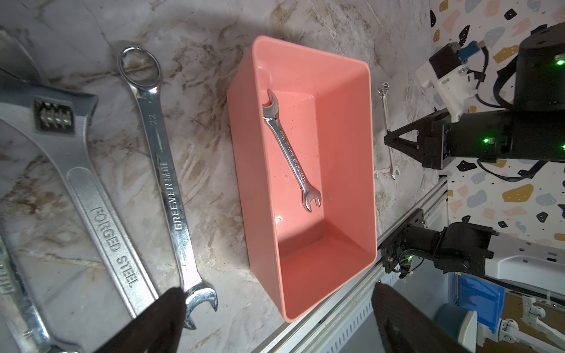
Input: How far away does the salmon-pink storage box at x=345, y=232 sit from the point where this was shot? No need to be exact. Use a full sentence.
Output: Seen from the camera, the salmon-pink storage box lies at a depth of 294mm.
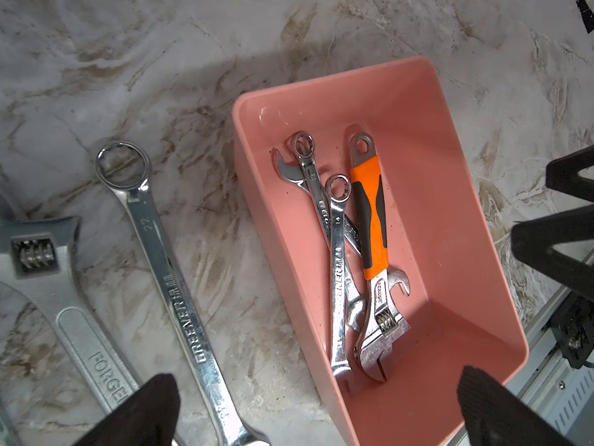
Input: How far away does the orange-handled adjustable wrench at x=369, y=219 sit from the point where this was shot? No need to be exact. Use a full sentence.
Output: Seen from the camera, the orange-handled adjustable wrench at x=369, y=219 lies at a depth of 253mm.
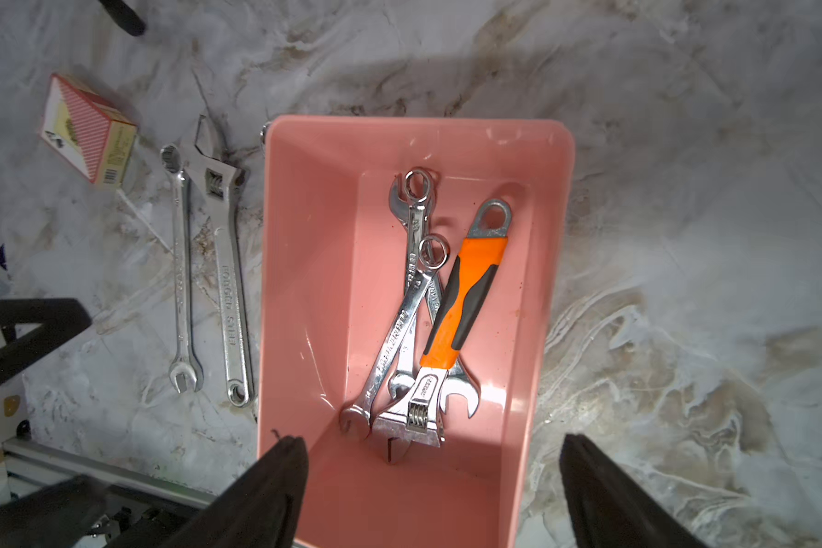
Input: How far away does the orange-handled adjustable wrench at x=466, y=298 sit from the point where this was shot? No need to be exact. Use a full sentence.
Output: Seen from the camera, the orange-handled adjustable wrench at x=466, y=298 lies at a depth of 207mm.
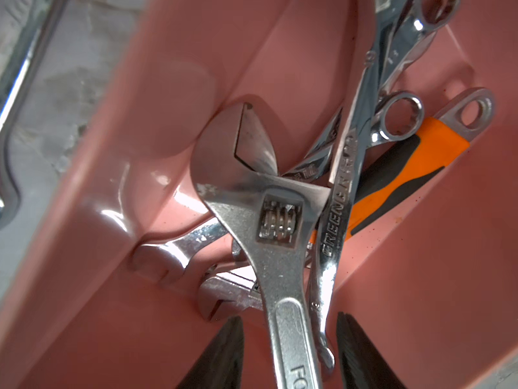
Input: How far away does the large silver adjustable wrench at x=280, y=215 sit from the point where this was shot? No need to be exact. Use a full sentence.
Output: Seen from the camera, the large silver adjustable wrench at x=280, y=215 lies at a depth of 101mm.
